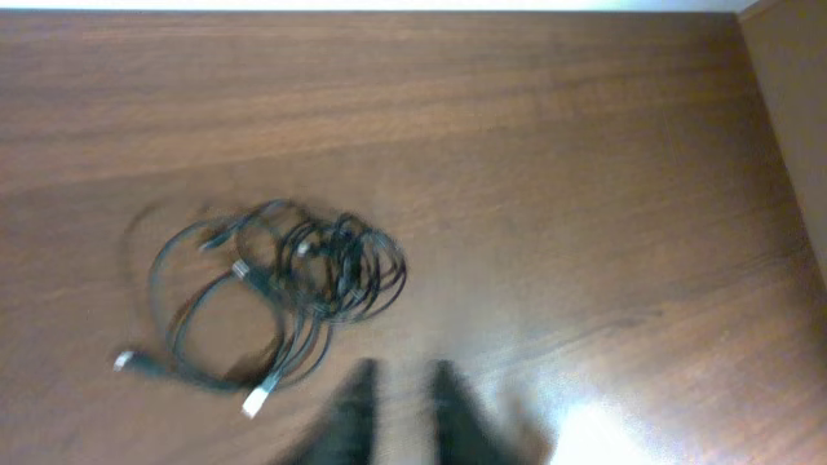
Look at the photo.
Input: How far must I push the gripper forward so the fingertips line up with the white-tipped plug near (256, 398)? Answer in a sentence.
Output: The forward offset of the white-tipped plug near (256, 398) from the gripper's fingertips along the tool axis is 18.4 cm.
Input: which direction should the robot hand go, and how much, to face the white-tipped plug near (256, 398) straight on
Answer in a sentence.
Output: The in-plane displacement between the gripper axis and the white-tipped plug near (256, 398) amounts to 13.3 cm to the left and 20.9 cm down.
